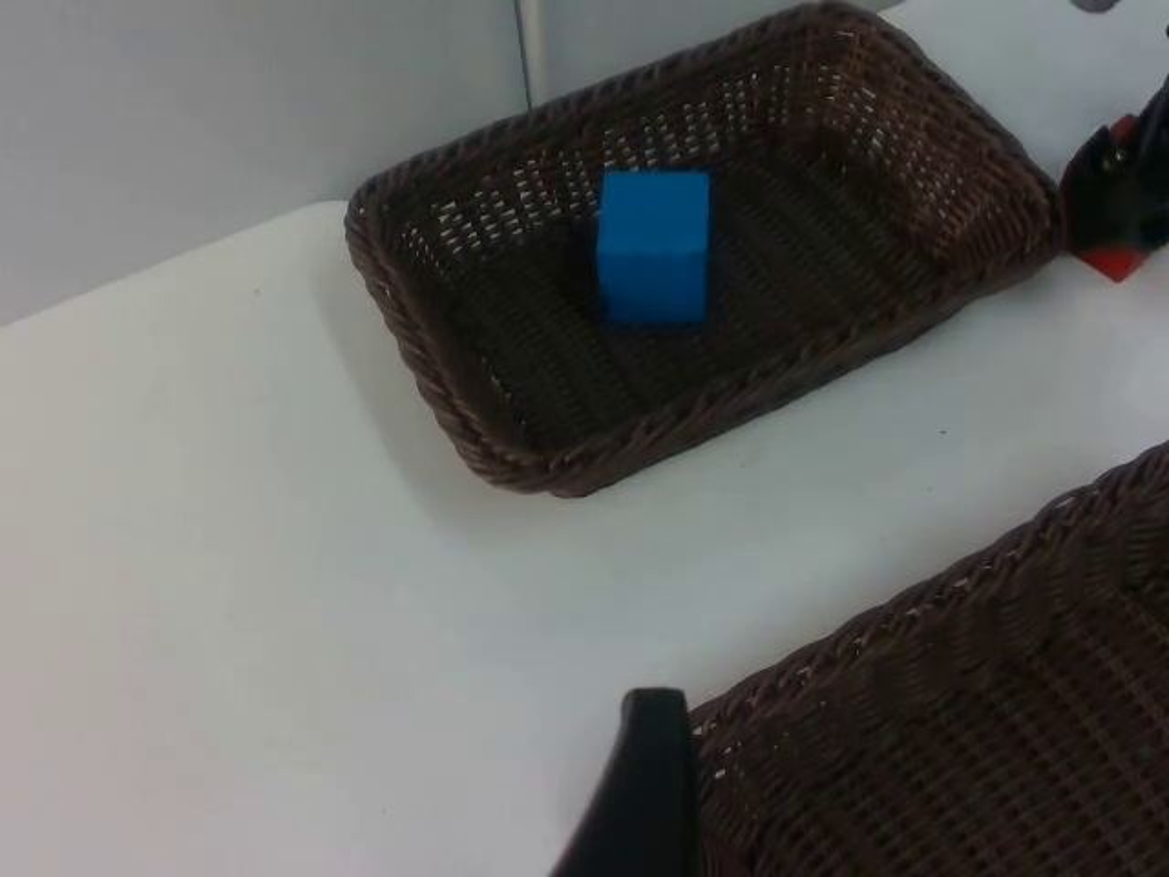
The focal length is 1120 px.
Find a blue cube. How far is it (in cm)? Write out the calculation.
Pixel: (654, 214)
Edges: (653, 172), (653, 322)
Span in pixels = 322 - 172 = 150 px
Physical span: about 6.8 cm
Depth = focal length * physical span / span in pixels = 1120 * 6.8 / 150 = 50.8 cm
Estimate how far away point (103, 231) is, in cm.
56.6
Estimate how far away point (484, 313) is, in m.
0.55
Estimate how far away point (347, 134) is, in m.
0.59
